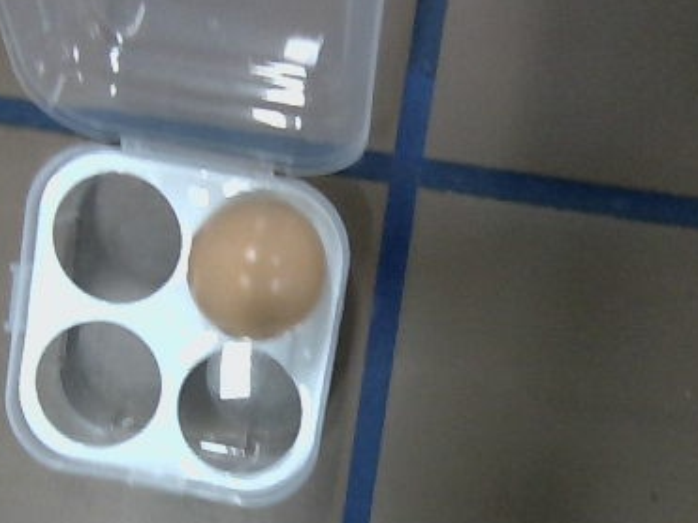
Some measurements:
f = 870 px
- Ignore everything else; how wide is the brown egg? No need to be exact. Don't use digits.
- Four centimetres
